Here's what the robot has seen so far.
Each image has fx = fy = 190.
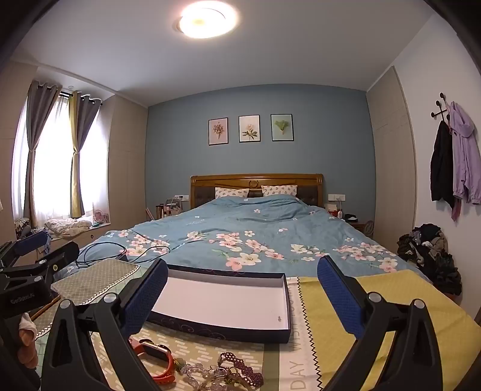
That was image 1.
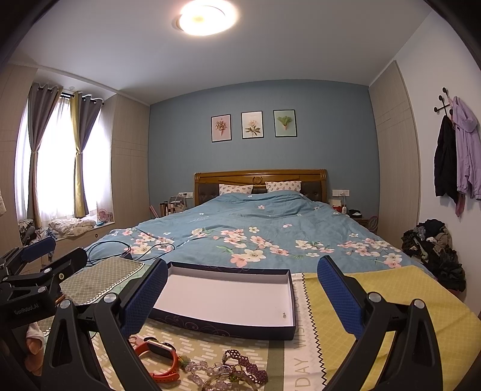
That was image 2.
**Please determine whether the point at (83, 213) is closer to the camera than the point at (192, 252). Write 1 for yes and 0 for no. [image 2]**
0

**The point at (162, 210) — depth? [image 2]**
about 2.54 m

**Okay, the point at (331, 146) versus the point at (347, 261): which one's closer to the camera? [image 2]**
the point at (347, 261)

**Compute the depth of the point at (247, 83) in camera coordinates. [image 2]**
about 2.30 m

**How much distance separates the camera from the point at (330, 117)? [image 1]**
about 2.16 m

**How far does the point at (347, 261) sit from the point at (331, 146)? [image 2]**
about 2.05 m

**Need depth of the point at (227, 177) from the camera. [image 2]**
about 2.48 m

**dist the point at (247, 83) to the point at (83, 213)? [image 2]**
about 3.00 m

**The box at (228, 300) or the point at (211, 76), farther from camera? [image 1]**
the point at (211, 76)

